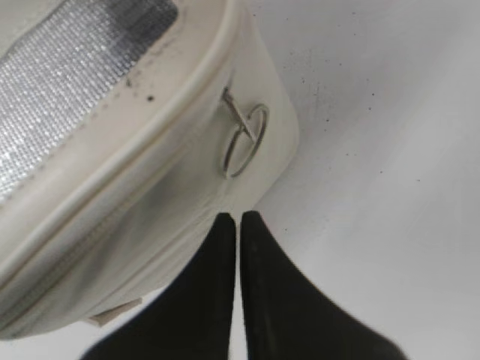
Input: State the lateral offset of the bag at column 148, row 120 with respect to the gripper tips. Measure in cm.
Output: 1.9 to the left
